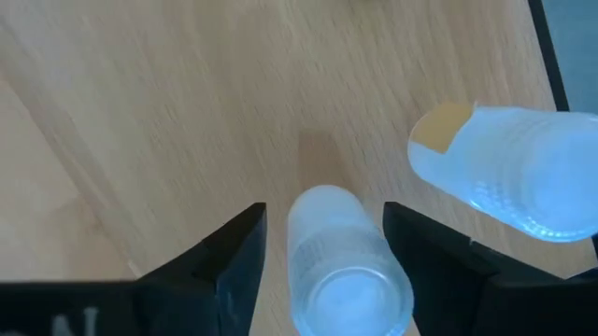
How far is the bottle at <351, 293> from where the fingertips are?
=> I'd put it at 3.7 centimeters.
